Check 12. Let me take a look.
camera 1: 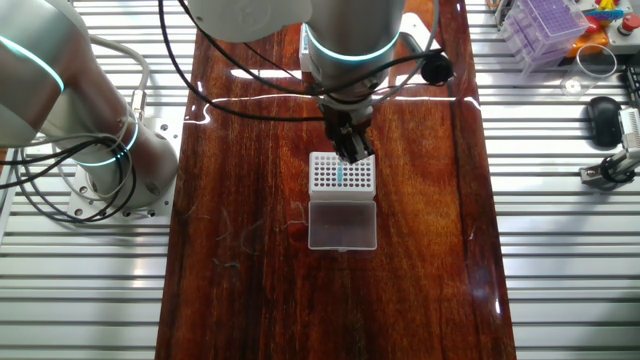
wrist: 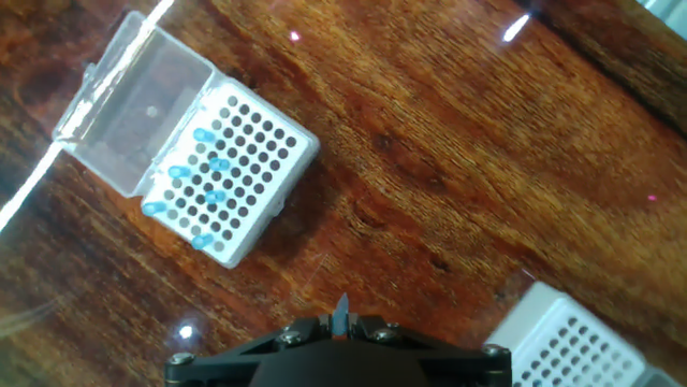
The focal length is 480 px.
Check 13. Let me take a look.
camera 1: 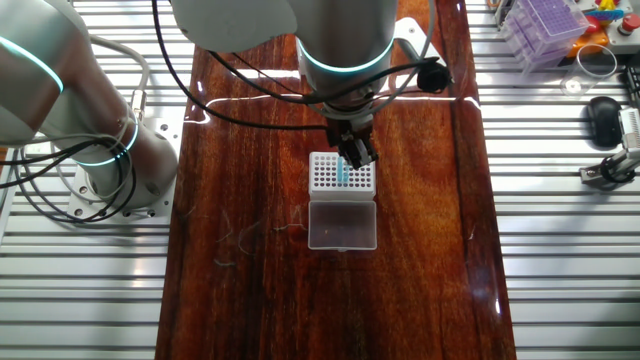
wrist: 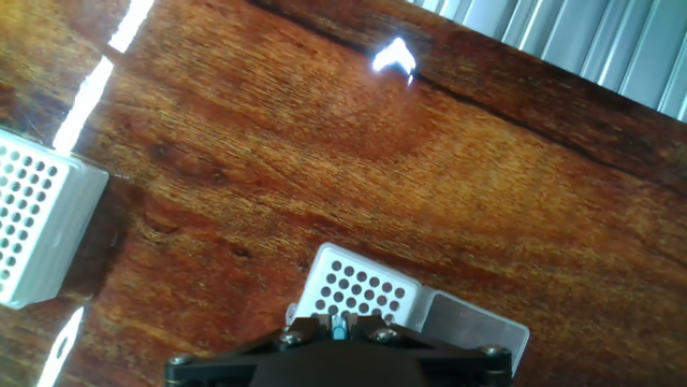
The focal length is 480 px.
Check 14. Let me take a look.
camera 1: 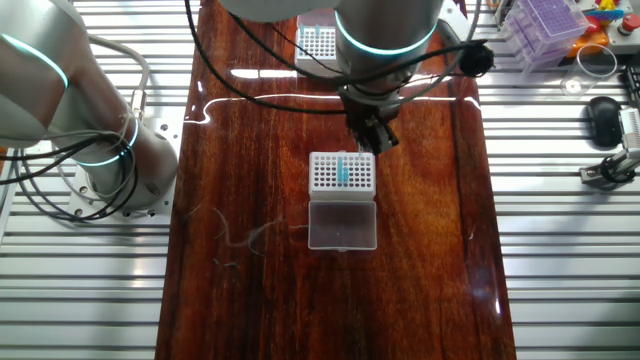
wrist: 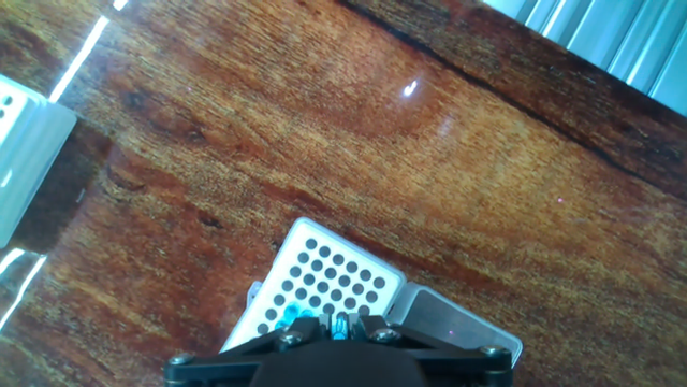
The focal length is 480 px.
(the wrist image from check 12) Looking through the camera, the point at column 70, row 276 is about 430 mm away.
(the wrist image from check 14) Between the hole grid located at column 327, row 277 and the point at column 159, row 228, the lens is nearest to the hole grid located at column 327, row 277.
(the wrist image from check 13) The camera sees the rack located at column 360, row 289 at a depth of 372 mm.
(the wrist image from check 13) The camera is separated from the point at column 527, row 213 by 438 mm.
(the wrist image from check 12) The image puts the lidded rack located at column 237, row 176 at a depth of 363 mm.
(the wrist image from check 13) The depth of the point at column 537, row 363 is 426 mm.
